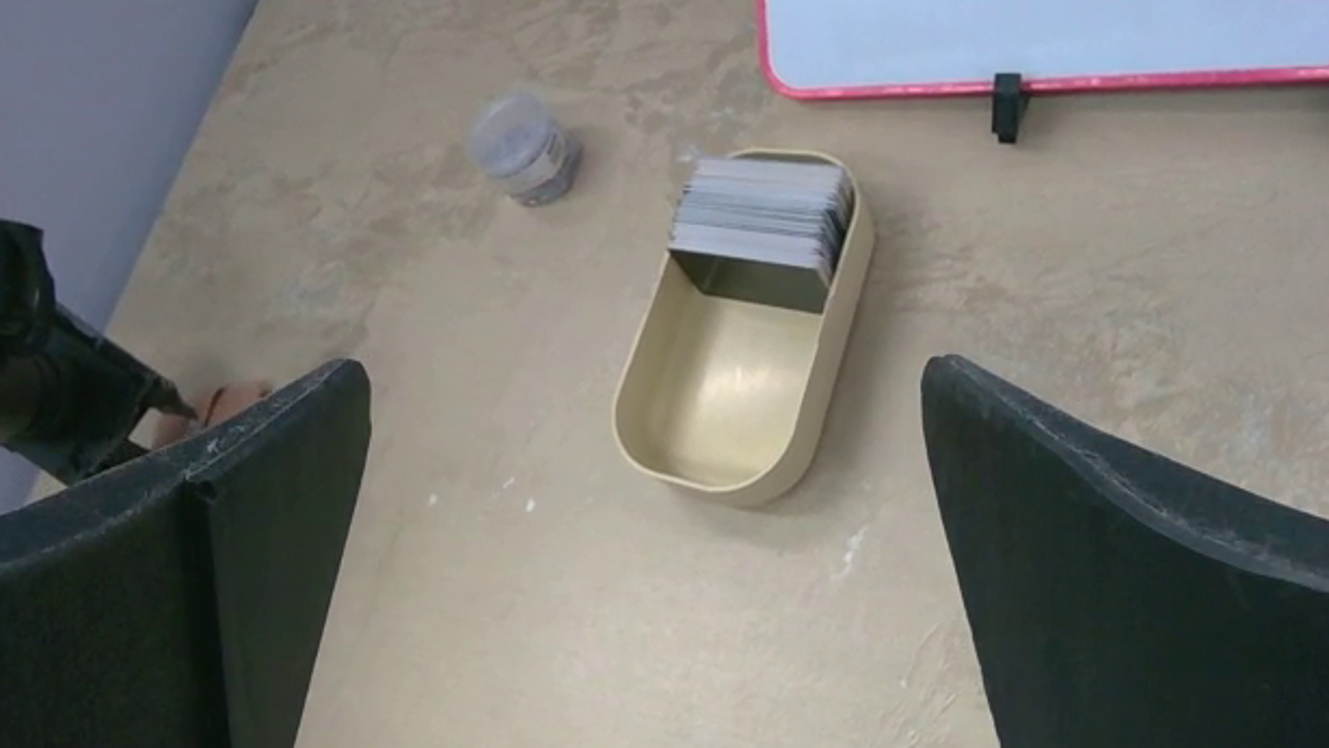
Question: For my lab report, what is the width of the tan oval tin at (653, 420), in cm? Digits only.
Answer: 10.7

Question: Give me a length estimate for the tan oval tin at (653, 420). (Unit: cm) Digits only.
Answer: 18.6

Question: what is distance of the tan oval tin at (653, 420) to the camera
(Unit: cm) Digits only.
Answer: 51.0

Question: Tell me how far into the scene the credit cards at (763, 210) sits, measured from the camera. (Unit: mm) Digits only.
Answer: 478

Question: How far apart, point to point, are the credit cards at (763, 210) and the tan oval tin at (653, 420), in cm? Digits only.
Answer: 12.8

